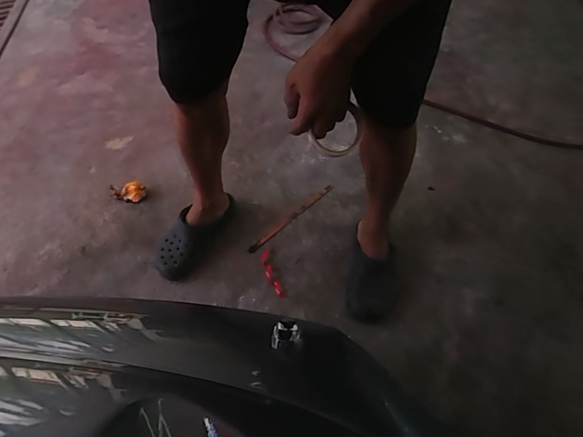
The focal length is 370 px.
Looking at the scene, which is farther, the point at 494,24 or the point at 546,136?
the point at 494,24

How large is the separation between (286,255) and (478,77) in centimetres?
114.9

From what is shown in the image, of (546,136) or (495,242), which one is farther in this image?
(546,136)

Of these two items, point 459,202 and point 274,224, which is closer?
point 274,224

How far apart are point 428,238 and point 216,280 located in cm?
60.7

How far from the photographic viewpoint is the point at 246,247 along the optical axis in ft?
3.235

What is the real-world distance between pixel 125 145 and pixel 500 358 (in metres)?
1.201

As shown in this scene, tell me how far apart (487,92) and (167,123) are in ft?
4.005

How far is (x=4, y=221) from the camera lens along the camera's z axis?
104.1 centimetres

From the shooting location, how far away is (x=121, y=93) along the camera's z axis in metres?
1.347

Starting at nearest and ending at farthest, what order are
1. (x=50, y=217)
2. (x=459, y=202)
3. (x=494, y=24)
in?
1. (x=50, y=217)
2. (x=459, y=202)
3. (x=494, y=24)

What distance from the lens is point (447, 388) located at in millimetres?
792

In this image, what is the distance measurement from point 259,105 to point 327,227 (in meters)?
0.555

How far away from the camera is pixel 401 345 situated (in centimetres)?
87.8

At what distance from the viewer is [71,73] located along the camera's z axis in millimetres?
1421

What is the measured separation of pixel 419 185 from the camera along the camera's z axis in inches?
46.03

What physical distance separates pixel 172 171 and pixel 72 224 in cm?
31.3

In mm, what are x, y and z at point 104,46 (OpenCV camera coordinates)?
(-768, -708, 1530)

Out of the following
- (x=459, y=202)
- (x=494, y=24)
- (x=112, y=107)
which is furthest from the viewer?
(x=494, y=24)

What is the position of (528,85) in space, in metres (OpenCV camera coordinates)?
(0.972, -0.544, 1.528)

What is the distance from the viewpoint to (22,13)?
1654 millimetres

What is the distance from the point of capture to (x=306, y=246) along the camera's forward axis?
3.301ft

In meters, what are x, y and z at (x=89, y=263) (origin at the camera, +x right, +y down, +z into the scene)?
(-0.527, 0.116, 0.971)
